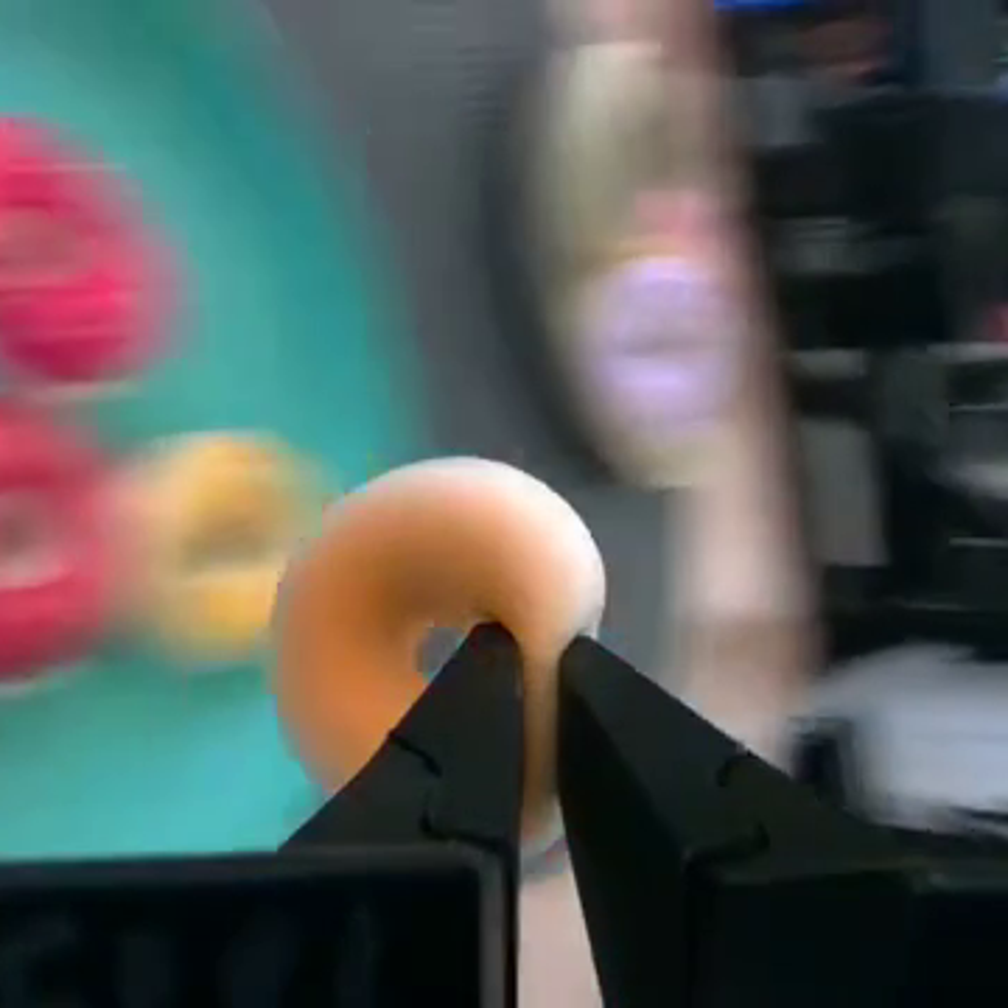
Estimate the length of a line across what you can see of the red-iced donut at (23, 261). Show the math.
Real size: about 4.3 cm
Edges: (18, 121), (18, 379)
Size in pixels = 379 - 121 = 258 px
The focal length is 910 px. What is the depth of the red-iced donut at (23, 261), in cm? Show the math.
Depth = focal length * real size / size in pixels = 910 * 4.3 / 258 = 15.2 cm
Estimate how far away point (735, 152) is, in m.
0.607
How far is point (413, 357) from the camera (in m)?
0.270
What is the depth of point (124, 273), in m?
0.162
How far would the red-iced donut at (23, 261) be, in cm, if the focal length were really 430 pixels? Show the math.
Depth = focal length * real size / size in pixels = 430 * 4.3 / 258 = 7.2 cm
